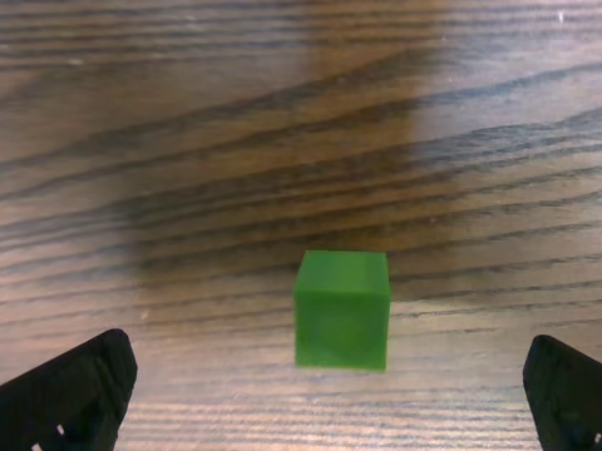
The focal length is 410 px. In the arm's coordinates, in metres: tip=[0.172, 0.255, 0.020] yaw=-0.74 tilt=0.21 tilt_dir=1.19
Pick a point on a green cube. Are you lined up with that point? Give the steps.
Green cube: at (341, 308)
Spot straight below the gripper: (331, 332)
Gap right in the image ~ 0.002 m
Gap up in the image ~ 0.008 m
Image right, in the arm's axes = (cos(yaw), sin(yaw)) = (cos(-0.74), sin(-0.74)) = (0.738, -0.674)
Image up, in the arm's axes = (-sin(yaw), cos(yaw)) = (0.674, 0.738)
Move = gap right * image right + gap up * image up = 0.002 * (0.738, -0.674) + 0.008 * (0.674, 0.738) = (0.007, 0.005) m
Goal = tip + move = (0.172, 0.255) + (0.007, 0.005) = (0.179, 0.260) m
Distance to move = sqrt(0.007**2 + 0.005**2) = 0.009 m
Lined up (within 0.02 m)? 0.009 < 0.02, so yes
